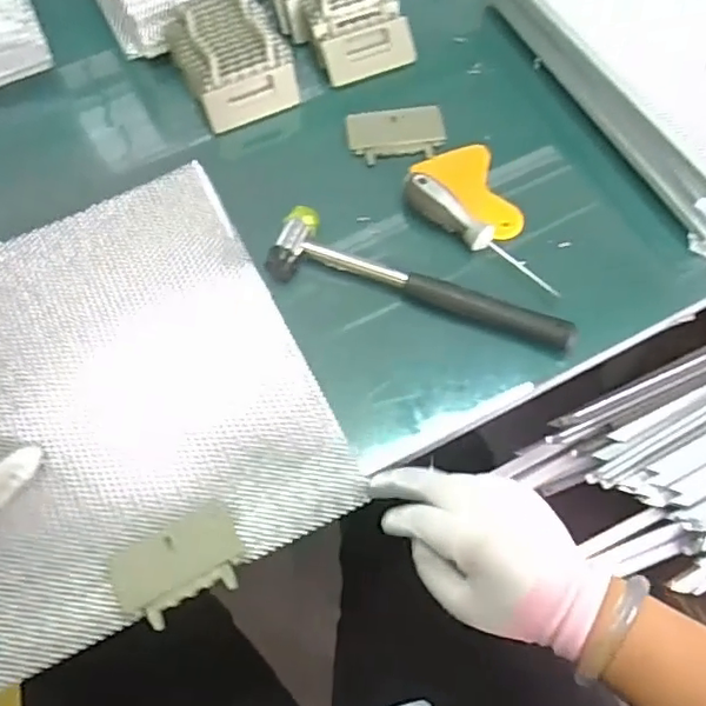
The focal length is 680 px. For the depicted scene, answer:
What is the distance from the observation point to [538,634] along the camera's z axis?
41.6cm

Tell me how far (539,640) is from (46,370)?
40.1 centimetres

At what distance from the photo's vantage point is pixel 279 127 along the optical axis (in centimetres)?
65.0

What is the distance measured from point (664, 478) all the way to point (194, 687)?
0.505 metres

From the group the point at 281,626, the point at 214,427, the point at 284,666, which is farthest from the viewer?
the point at 281,626

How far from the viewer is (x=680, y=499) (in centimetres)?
61.0

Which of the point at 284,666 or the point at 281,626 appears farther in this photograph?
the point at 281,626

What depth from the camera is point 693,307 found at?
54.4cm

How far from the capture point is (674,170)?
542 mm

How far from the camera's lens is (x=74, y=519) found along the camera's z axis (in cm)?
46.4

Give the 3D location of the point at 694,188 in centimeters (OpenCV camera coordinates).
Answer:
(26.8, -12.9, 53.0)

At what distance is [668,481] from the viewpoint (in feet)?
2.019

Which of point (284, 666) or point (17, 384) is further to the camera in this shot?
point (284, 666)

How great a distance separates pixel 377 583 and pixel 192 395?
27.2cm

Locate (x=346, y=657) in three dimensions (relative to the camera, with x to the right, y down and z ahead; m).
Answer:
(-0.006, 0.283, 0.630)

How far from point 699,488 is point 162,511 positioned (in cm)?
46.8

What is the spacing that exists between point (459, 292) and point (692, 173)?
0.675 feet

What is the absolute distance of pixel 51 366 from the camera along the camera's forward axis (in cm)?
52.2

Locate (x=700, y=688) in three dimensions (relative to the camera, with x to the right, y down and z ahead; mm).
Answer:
(195, 188, 379)

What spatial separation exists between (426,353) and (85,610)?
0.295 m

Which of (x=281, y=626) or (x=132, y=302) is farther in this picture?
(x=281, y=626)

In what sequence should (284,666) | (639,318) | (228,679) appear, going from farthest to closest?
1. (284,666)
2. (228,679)
3. (639,318)

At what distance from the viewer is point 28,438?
1.604 feet
